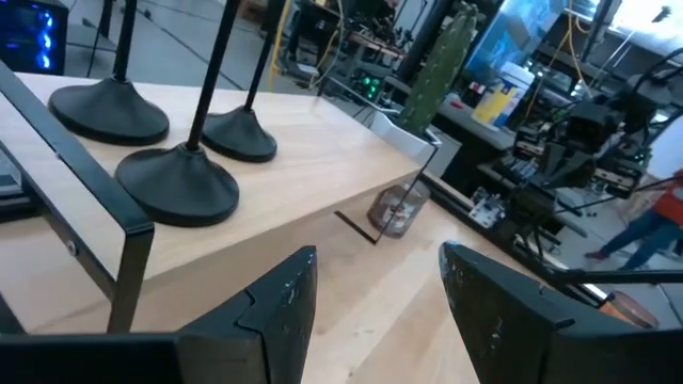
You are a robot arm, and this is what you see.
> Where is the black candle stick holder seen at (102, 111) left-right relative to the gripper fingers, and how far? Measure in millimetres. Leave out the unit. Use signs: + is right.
-162
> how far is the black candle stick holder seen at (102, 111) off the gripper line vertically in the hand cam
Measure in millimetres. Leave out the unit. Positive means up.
32
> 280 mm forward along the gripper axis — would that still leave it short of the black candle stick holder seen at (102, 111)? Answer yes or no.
No.
